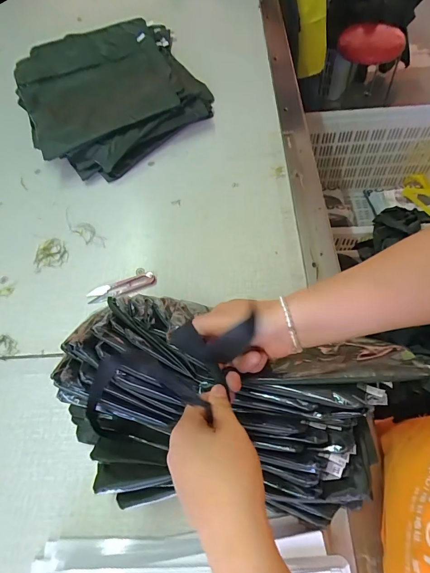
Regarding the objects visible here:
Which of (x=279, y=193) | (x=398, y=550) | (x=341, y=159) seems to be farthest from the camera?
(x=341, y=159)

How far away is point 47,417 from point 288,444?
30.7cm

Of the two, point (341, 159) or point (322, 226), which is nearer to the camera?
point (322, 226)

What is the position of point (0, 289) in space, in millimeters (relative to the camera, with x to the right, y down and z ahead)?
(-335, 5, 537)

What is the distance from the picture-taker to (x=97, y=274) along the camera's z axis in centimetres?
53.4

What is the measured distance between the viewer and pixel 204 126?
667mm

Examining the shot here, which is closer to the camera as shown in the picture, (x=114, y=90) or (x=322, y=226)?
(x=322, y=226)

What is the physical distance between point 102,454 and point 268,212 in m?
0.426

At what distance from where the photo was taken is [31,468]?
1.367ft

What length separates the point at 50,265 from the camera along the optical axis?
551mm

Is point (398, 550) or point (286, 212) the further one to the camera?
point (286, 212)

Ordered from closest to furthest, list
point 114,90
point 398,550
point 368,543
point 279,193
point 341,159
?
point 398,550 → point 368,543 → point 279,193 → point 114,90 → point 341,159

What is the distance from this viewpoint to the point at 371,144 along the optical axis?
4.652ft

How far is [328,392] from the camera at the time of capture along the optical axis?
0.323 meters

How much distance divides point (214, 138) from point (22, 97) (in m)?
0.392

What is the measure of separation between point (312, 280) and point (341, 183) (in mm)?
1235

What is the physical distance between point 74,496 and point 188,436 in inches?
9.89

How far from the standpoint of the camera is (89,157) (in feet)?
2.023

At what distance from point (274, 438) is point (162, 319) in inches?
6.76

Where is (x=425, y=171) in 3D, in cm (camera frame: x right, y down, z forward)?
(92.0, -50.4, 150.8)

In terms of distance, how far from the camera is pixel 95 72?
2.353ft

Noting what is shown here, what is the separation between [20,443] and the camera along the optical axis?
1.414 ft

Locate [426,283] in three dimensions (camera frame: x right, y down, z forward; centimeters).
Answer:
(18.0, -0.3, 29.4)
